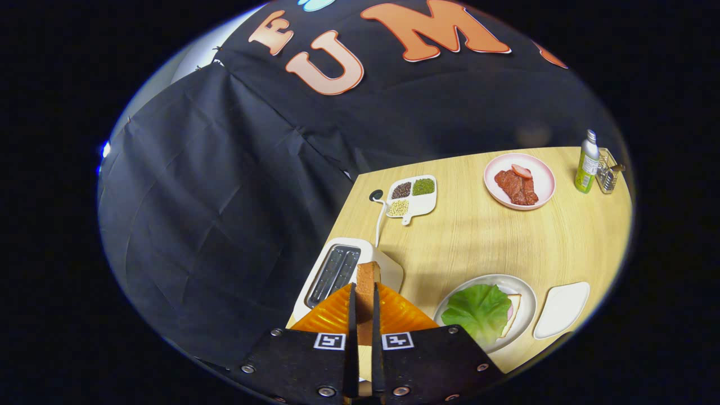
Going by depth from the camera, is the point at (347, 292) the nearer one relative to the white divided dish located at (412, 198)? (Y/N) Y
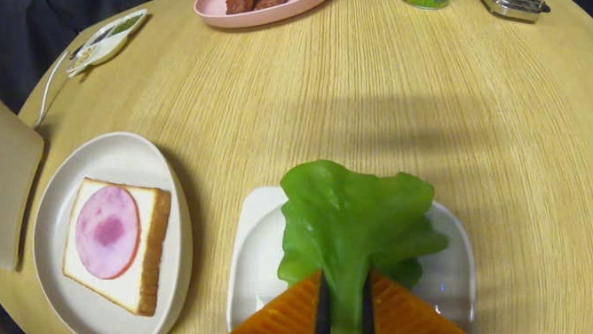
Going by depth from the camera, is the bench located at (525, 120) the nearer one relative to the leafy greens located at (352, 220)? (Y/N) N
